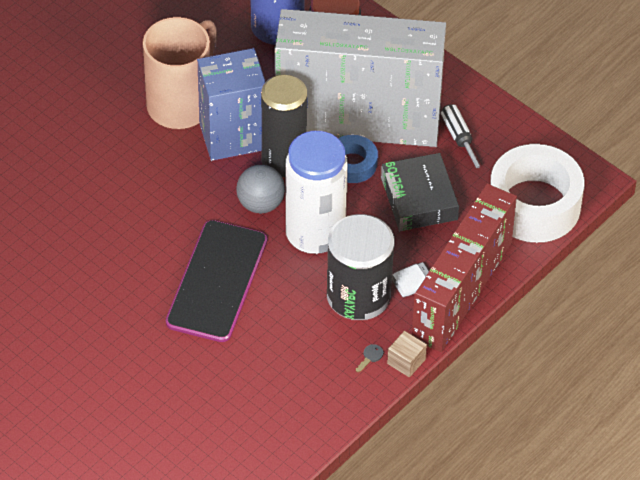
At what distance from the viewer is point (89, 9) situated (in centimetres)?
352.1

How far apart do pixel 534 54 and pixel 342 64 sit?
4.832 ft

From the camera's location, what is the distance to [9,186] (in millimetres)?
3352

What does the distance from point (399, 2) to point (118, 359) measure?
1710mm

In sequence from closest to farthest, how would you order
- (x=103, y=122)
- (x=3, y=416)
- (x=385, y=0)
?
(x=3, y=416) → (x=103, y=122) → (x=385, y=0)

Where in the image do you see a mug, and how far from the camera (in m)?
(175, 69), 3.321 m

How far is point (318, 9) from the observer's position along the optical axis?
3382 mm

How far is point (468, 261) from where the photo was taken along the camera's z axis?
10.440 ft

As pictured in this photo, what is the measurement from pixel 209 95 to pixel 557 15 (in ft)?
5.231

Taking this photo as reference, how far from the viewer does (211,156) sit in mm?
3373

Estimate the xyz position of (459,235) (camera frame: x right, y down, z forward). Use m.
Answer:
(0.158, -0.005, 3.204)

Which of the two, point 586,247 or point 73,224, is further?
point 586,247

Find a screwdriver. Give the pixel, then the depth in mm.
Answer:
[458,129], 3387 mm

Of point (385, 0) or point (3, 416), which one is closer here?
point (3, 416)

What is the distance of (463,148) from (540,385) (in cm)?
99.9

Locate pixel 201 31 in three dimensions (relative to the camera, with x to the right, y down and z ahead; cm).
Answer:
(-14.0, -24.7, 335.7)

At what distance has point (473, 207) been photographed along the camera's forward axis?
322.8cm

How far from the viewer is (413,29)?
3300 mm

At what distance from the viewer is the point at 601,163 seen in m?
3.385
